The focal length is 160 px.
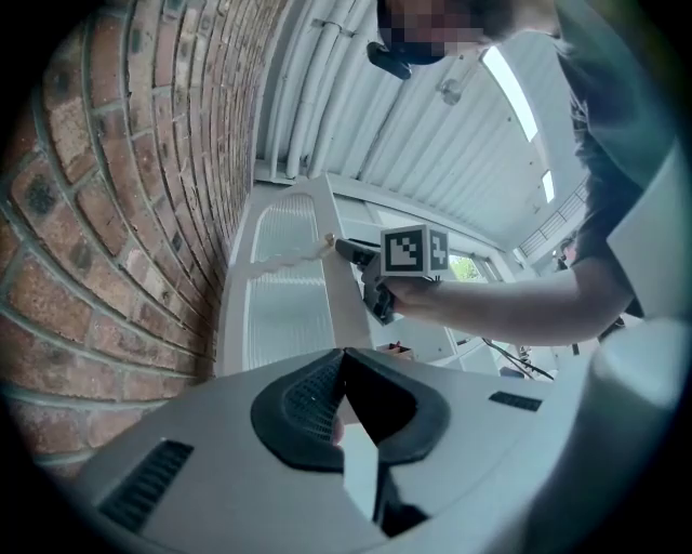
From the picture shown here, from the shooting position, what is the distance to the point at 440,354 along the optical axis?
55.4cm

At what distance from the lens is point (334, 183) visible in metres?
1.318

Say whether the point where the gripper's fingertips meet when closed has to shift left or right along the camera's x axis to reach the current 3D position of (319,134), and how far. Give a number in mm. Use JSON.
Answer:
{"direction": "left", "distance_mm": 164}

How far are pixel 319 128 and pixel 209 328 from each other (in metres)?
1.165

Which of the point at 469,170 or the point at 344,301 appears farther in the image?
the point at 469,170

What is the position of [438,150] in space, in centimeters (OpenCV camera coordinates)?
(98.7, -130.2, 134.6)

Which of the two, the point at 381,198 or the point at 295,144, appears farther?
the point at 381,198

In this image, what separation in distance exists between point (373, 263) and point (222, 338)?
0.676m

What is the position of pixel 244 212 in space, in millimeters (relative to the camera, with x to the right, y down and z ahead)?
(-650, -396, 925)

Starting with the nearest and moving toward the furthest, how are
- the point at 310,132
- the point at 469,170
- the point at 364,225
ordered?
the point at 364,225
the point at 310,132
the point at 469,170

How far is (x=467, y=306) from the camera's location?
176 mm

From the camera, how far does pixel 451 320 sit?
190 mm

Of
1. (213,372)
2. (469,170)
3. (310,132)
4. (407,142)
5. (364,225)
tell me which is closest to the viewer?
(213,372)

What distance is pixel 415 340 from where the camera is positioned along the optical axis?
665mm

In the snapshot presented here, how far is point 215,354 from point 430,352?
2.829 ft

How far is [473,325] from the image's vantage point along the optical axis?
173mm

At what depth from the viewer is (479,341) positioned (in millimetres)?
616

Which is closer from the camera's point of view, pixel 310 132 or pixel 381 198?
pixel 310 132

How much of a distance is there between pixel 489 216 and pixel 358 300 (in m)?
3.557

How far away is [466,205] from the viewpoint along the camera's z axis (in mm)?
2063

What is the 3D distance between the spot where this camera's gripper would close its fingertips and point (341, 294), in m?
0.183

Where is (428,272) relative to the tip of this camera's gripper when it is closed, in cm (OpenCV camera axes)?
(9.2, -5.5, 7.2)

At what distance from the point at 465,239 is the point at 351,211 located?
221.8 centimetres

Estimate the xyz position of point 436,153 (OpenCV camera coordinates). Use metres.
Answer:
(0.970, -1.286, 1.369)

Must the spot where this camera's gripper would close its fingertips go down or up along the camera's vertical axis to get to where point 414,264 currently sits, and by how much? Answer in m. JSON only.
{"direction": "up", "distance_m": 0.065}

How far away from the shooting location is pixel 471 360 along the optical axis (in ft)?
1.778

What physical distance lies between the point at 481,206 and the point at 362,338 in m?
3.143
